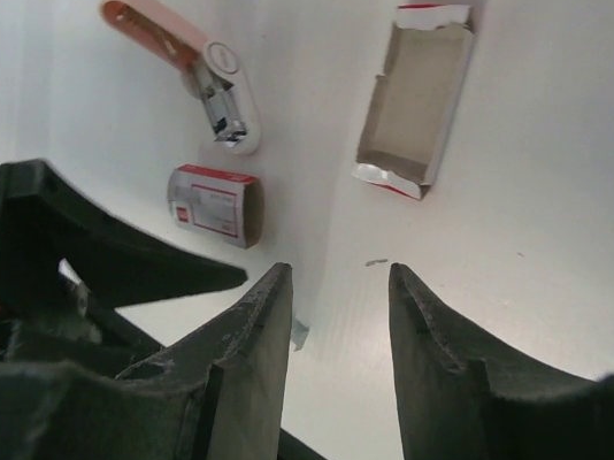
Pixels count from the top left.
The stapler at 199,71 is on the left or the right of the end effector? left
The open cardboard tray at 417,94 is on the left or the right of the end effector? right
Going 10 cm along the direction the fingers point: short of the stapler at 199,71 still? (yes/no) yes
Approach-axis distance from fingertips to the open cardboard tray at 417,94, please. 100 mm forward.
